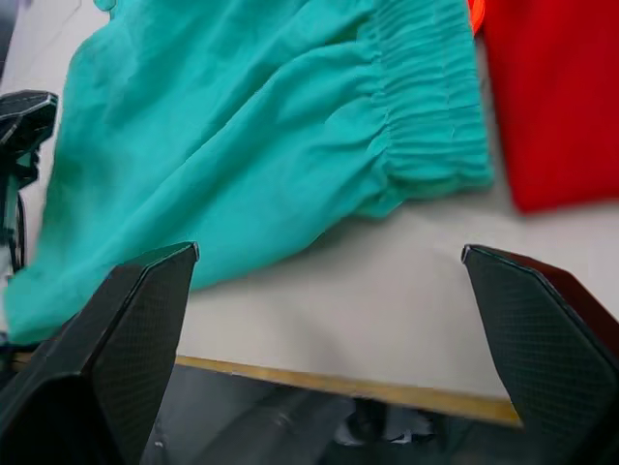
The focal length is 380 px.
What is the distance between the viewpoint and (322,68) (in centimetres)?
13.1

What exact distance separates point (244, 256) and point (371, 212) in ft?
0.187

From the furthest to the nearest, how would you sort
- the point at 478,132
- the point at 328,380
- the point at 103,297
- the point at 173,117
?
the point at 173,117, the point at 328,380, the point at 478,132, the point at 103,297

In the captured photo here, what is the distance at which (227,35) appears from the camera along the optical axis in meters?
0.187

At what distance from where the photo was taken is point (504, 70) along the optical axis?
0.121 metres

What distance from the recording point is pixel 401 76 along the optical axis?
11.7 centimetres

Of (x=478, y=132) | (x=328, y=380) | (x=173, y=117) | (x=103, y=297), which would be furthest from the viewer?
(x=173, y=117)

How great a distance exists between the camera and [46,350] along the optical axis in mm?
57

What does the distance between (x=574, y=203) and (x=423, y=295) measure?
51 millimetres

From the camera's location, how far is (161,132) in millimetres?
209

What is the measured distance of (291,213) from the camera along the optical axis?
0.134 meters

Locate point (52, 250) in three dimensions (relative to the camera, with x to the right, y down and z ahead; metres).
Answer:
(-0.175, 0.015, 0.257)

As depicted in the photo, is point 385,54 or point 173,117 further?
point 173,117

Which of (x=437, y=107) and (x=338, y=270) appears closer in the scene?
(x=437, y=107)

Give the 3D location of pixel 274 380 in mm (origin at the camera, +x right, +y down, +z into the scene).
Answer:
(-15, 65, 162)

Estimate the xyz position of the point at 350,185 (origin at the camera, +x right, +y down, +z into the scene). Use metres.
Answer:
(0.013, -0.014, 0.122)

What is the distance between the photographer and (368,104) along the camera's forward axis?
0.123 meters

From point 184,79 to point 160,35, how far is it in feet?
0.088

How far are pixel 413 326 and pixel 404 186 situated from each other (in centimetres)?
4.7

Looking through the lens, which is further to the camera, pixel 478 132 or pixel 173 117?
pixel 173 117

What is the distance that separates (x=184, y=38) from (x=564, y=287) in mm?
210

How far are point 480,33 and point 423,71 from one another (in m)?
0.036

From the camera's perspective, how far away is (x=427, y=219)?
131mm
